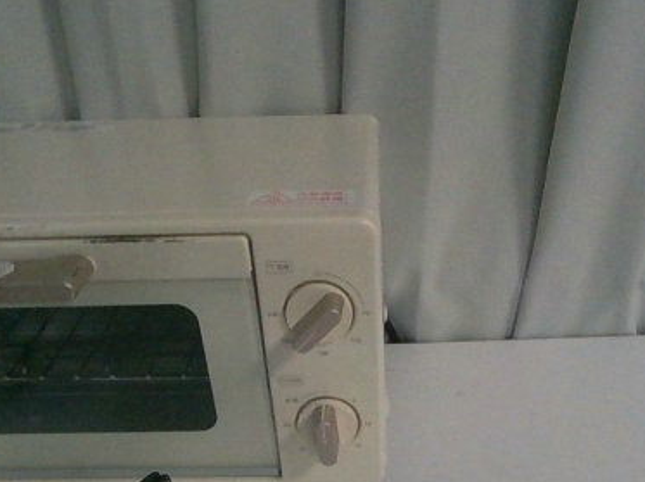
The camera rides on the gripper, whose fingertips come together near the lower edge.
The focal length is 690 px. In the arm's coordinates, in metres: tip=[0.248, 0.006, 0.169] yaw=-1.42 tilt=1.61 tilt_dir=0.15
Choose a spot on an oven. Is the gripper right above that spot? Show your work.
Oven: at (92, 299)
Spot straight below the gripper: below the picture
Gap right in the picture ≈ -0.152 m
Gap up in the picture ≈ 0.242 m
Picture right, in the arm's axes = (cos(yaw), sin(yaw)) = (cos(-1.42), sin(-1.42)) = (0.150, -0.989)
Picture up, in the arm's axes = (-sin(yaw), cos(yaw)) = (0.989, 0.150)
Move = gap right × picture right + gap up × picture up = -0.152 × (0.150, -0.989) + 0.242 × (0.989, 0.150) = (0.217, 0.187) m
New position = tip + move = (0.248, 0.006) + (0.217, 0.187) = (0.465, 0.193) m
Length of the move = √(0.217² + 0.187²) = 0.286 m
Lined up (within 0.02 m)? 0.286 ≥ 0.02, so no
